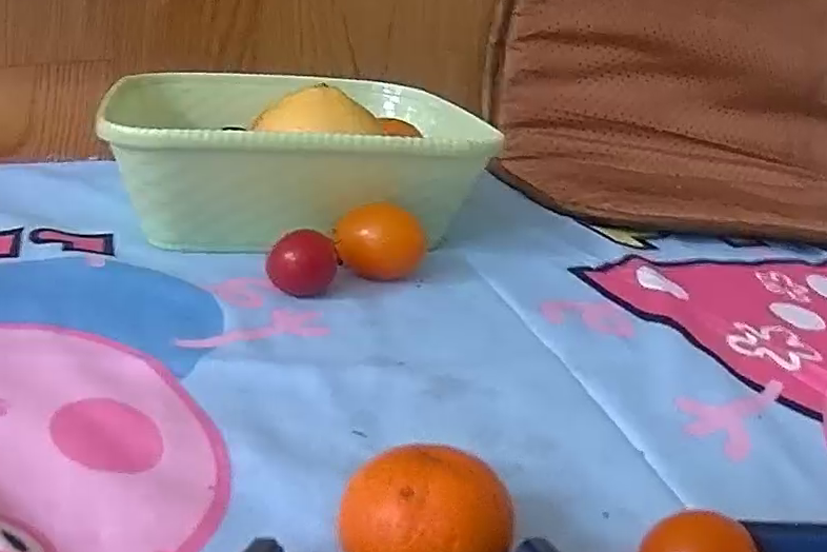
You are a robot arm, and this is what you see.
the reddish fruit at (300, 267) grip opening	2.5 cm
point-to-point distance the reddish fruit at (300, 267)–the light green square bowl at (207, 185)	5.2 cm
